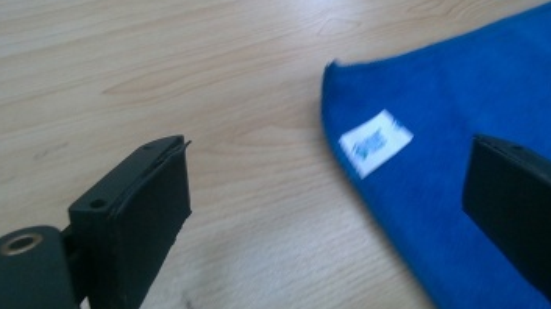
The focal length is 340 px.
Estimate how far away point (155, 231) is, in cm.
7.7
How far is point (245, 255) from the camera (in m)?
0.132
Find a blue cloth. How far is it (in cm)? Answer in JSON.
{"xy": [517, 81], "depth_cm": 19.6}
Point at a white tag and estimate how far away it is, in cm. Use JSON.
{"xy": [376, 139], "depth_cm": 16.7}
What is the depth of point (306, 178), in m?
0.153
